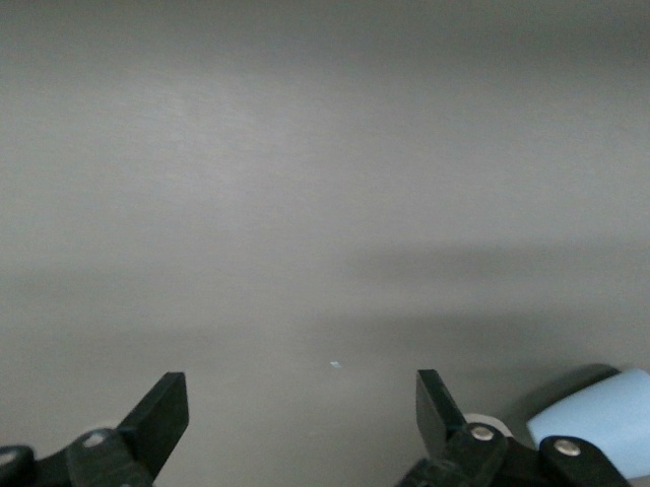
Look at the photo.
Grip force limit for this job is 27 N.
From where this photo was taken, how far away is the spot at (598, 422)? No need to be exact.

13 in.

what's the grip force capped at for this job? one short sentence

Grip force is capped at 27 N.

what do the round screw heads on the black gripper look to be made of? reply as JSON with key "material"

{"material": "metal"}

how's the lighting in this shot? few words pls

Dim and soft, with blurry shadows

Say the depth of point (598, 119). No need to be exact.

13 in.

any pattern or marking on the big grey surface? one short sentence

It's plain with no printed pattern, just a tiny pale speck between the gripper fingers.

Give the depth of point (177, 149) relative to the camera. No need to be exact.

14 in.

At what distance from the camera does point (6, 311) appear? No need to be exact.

15 in.

